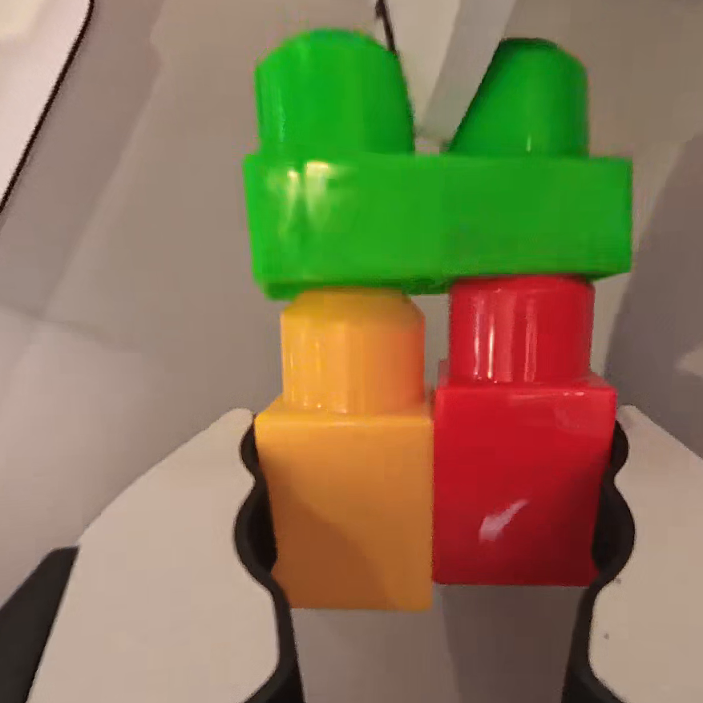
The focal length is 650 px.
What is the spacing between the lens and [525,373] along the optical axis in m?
0.108

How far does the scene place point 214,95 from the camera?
31.8cm

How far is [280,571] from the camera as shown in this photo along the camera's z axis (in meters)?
0.117

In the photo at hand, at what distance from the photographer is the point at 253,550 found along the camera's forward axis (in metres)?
0.096

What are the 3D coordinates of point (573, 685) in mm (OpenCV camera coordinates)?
(25, 38, 66)

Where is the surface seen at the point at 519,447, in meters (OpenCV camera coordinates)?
(0.029, 0.017, 0.108)

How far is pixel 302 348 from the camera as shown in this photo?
0.116 meters

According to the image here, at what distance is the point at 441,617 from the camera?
189mm

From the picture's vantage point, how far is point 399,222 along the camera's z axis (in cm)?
10.5

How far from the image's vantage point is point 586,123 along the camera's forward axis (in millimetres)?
115

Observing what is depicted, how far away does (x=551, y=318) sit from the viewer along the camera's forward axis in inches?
4.24
